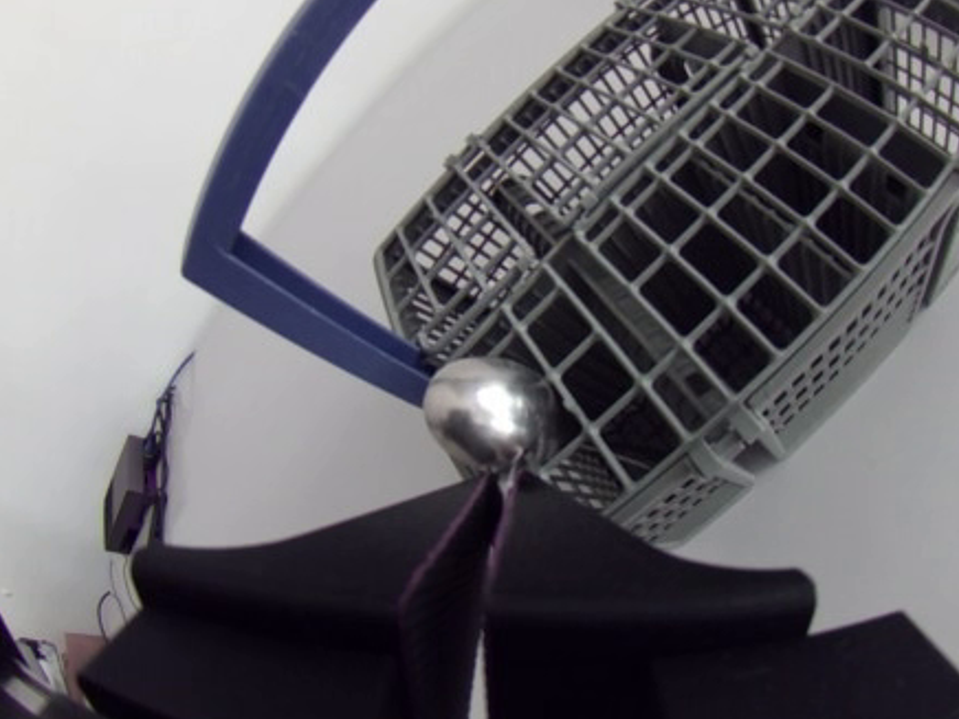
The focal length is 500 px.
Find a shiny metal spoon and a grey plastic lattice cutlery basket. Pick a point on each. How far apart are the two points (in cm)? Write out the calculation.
Shiny metal spoon: pixel (482, 414), depth: about 11.3 cm
Grey plastic lattice cutlery basket: pixel (764, 240), depth: about 11.3 cm
Offset across the image: about 8.2 cm
Depth offset = 11.3 - 11.3 = 0.0 cm
Distance = sqrt(offset across the image^2 + depth offset^2) = sqrt(8.2^2 + 0.0^2) = 8.2 cm
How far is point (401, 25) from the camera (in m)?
0.497
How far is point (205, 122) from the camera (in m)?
0.463
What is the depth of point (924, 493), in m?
0.151
